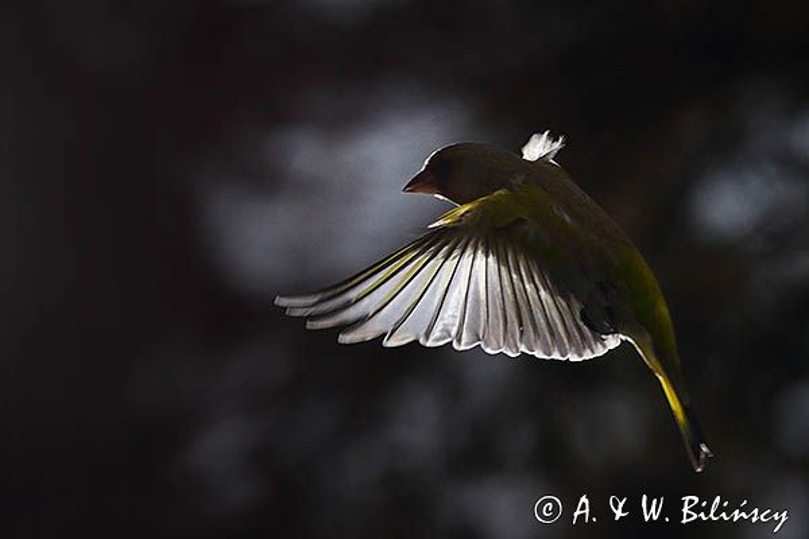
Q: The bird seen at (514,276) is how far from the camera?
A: 416 mm
